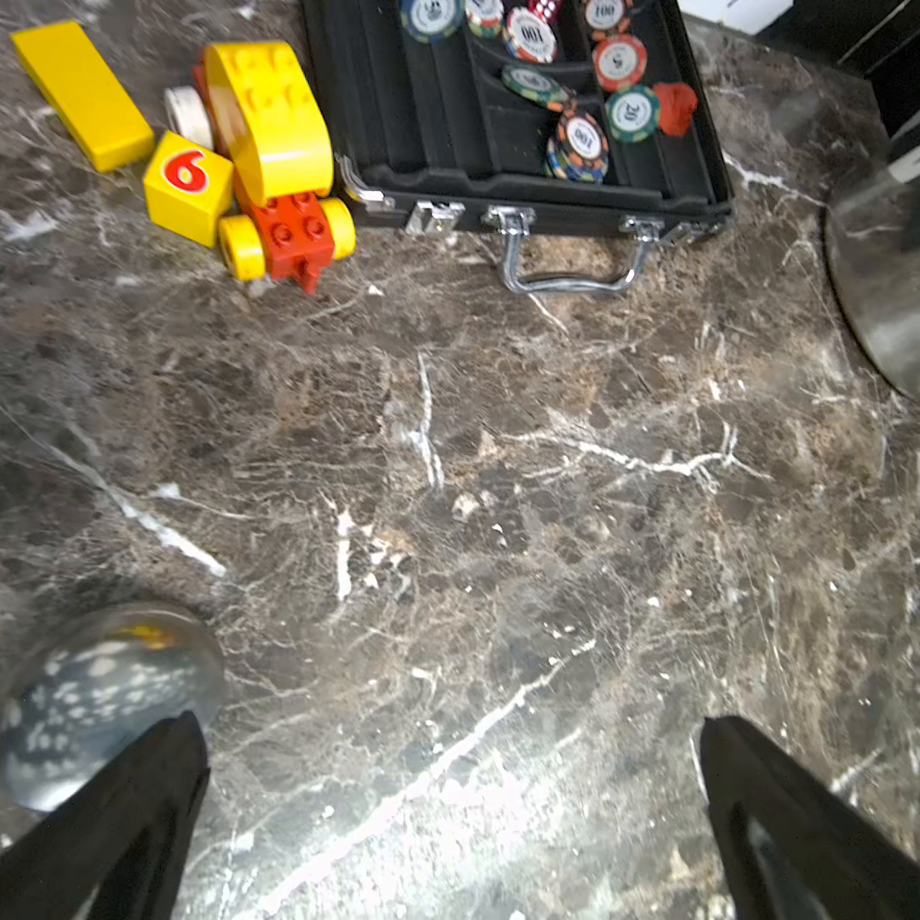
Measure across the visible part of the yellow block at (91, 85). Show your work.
Real size ≈ 3.0 cm
Opposite edges: (56, 110), (111, 72)
Apparent size = √((111 − 56)² + (110 − 72)²) = 67 px
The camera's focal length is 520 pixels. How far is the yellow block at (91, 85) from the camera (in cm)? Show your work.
Distance = focal length × real size ÷ apparent size = 520 × 3.0 ÷ 67 = 23.3 cm
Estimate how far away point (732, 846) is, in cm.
8.7
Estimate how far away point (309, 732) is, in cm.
23.0
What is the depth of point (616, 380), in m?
0.345
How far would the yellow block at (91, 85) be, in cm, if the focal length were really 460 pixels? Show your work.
Distance = focal length × real size ÷ apparent size = 460 × 3.0 ÷ 67 = 20.6 cm
